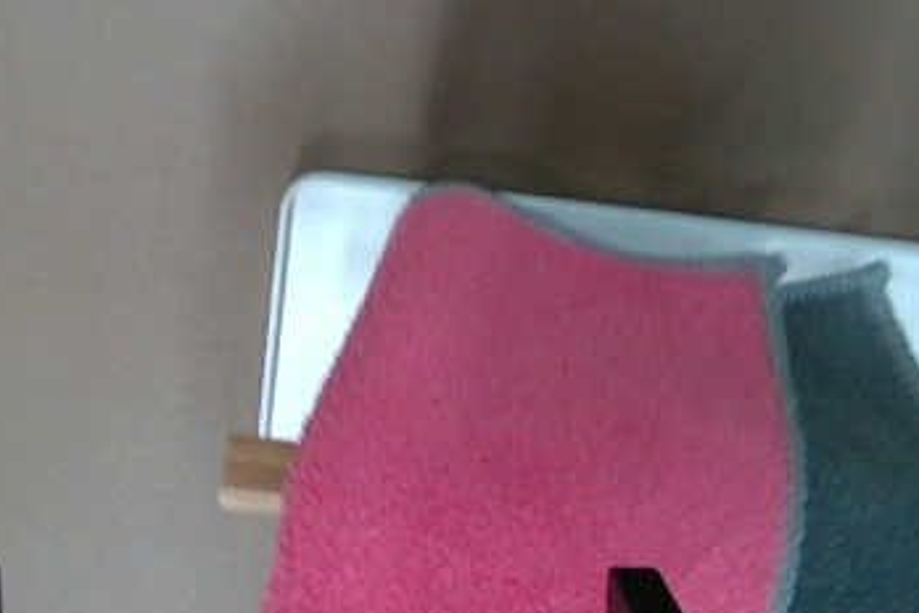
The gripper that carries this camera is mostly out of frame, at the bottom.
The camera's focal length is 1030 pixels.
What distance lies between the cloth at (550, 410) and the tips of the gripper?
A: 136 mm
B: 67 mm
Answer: B
